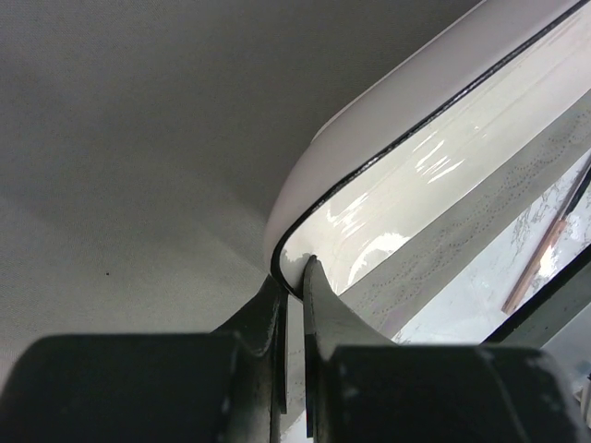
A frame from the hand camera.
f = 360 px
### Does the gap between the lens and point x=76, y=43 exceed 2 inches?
Yes

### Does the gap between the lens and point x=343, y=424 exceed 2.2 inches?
No

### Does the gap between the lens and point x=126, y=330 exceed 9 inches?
No

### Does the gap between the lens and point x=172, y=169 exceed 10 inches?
No

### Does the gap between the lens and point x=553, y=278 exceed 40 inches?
No

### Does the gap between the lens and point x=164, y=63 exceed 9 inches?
No

